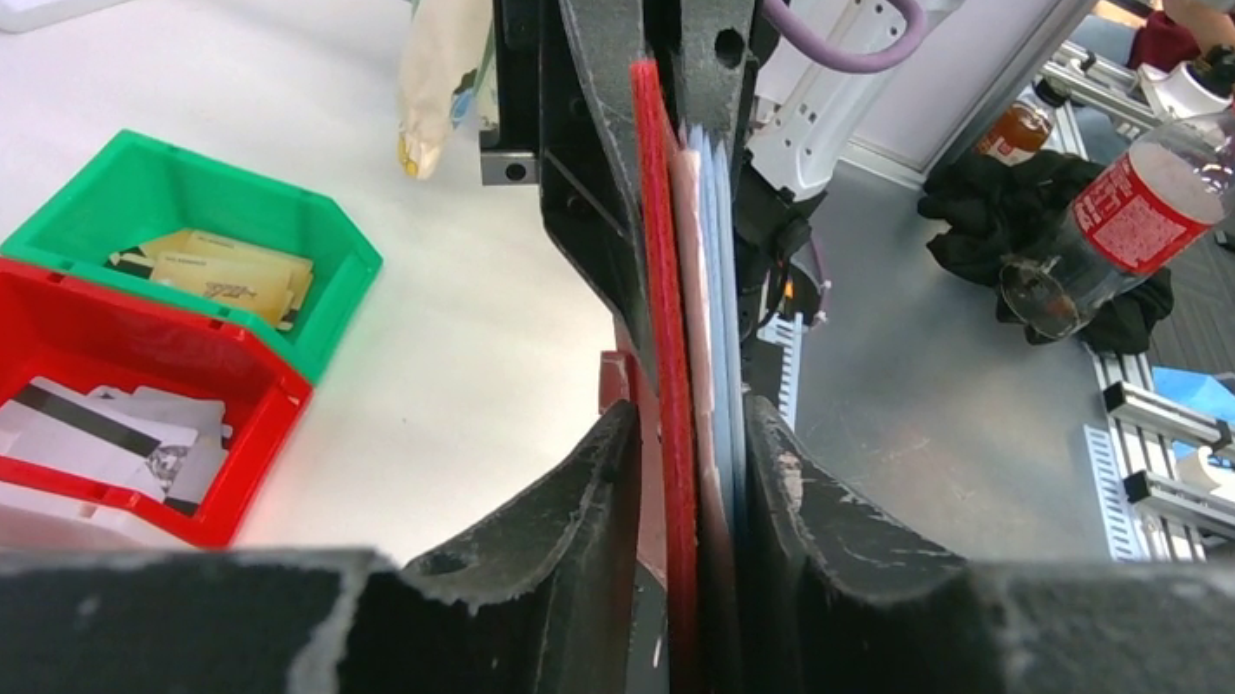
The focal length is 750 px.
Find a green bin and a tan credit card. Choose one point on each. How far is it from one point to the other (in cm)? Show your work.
Green bin: pixel (148, 191), depth ≈ 52.2 cm
Tan credit card: pixel (245, 287), depth ≈ 53.6 cm
Gap in the image plane ≈ 9.0 cm
Depth gap = 53.6 - 52.2 = 1.4 cm
Straight-line distance = sqrt(gap in the image plane^2 + depth gap^2) = sqrt(9.0^2 + 1.4^2) = 9.1 cm
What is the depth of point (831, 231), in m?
0.839
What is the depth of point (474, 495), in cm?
52.5
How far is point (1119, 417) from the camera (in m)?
0.830
